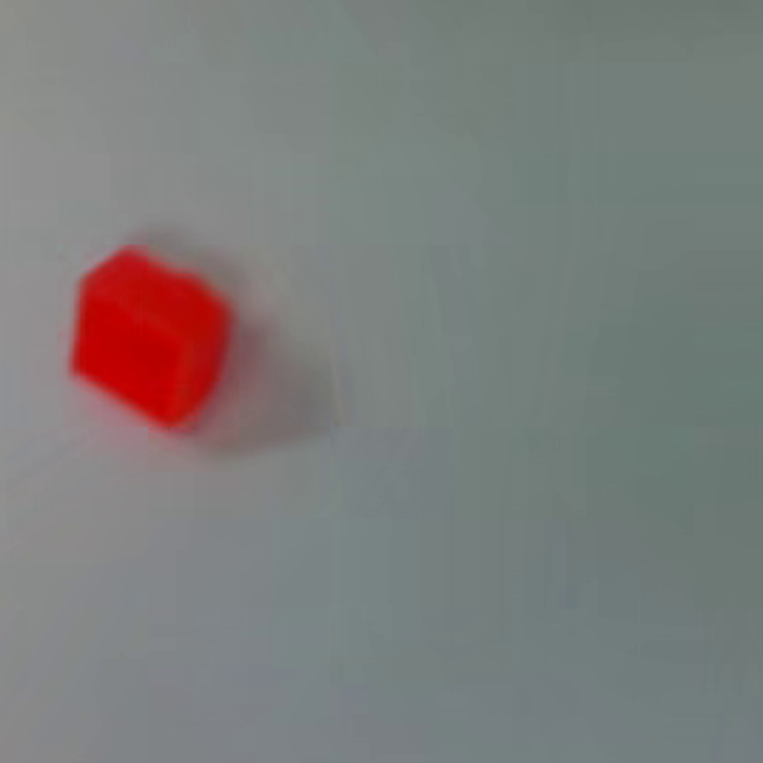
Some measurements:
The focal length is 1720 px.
1. Could you estimate how far the small red block at <155, 325> is from the camera?
Approx. 0.214 m.
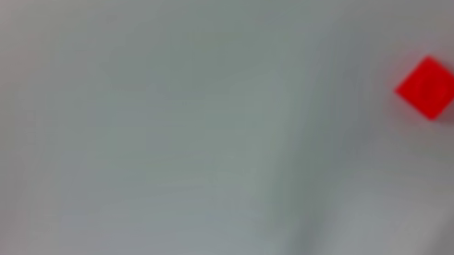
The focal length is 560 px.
2. Could you estimate how far the small red block at <430, 89> is from the camera?
Approx. 0.194 m.
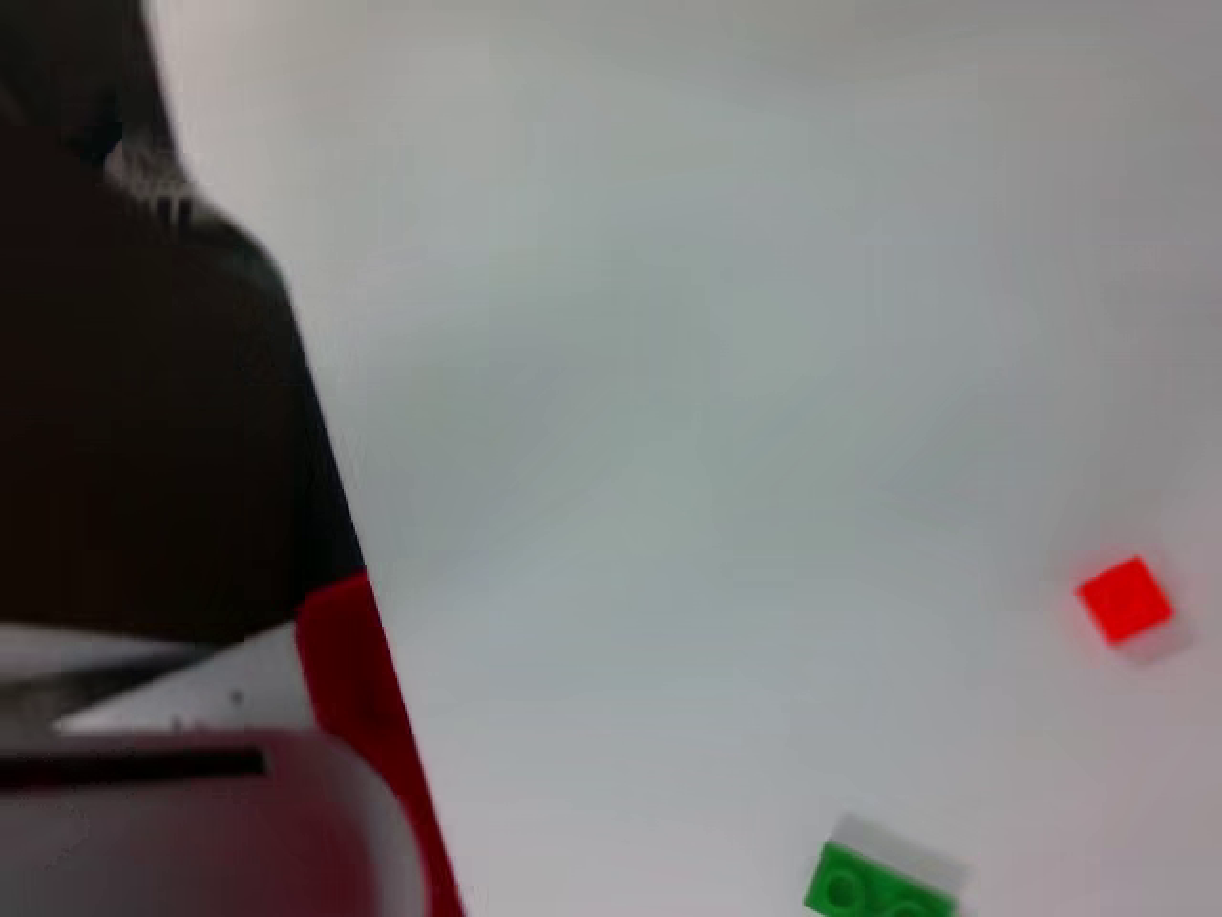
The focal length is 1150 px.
3. Could you estimate how far the green block at <850, 887> is from the camera?
Approx. 0.280 m.
